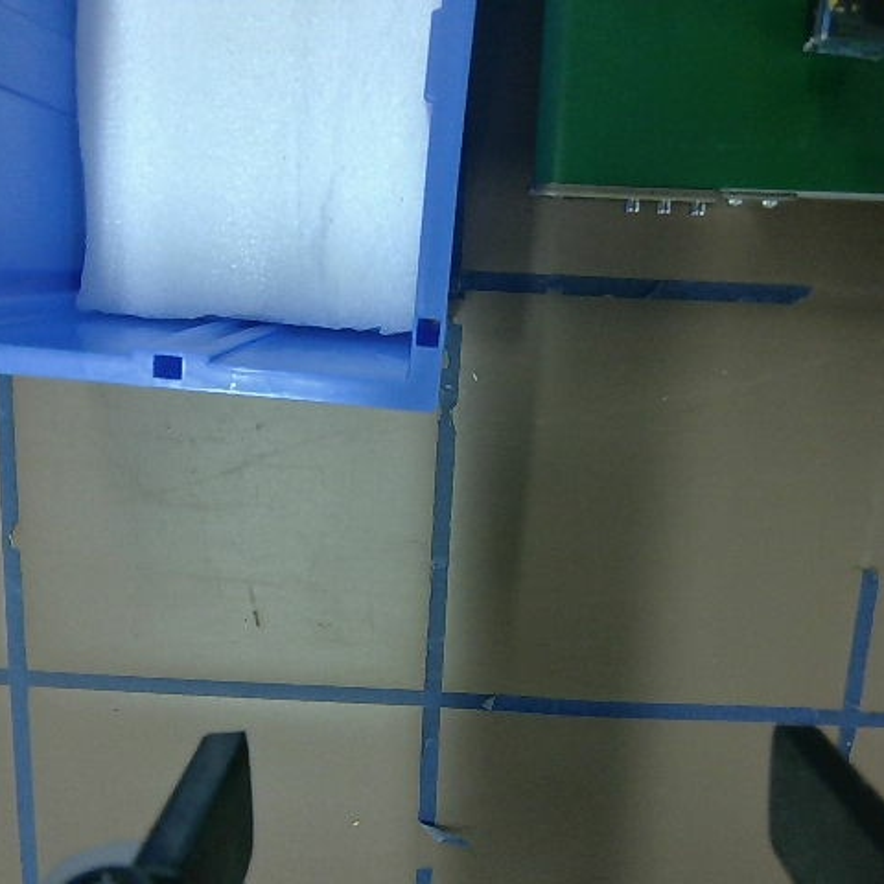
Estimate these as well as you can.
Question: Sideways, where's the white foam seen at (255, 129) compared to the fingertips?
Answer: Left: 3.9 in.

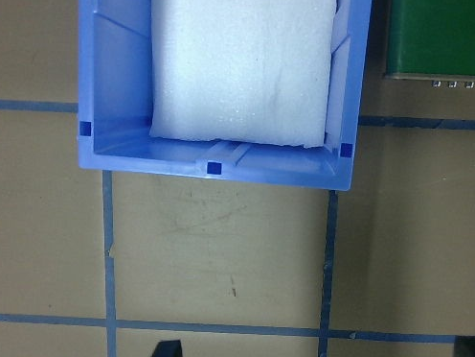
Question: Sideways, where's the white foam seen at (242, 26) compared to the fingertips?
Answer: Left: 1.9 in.

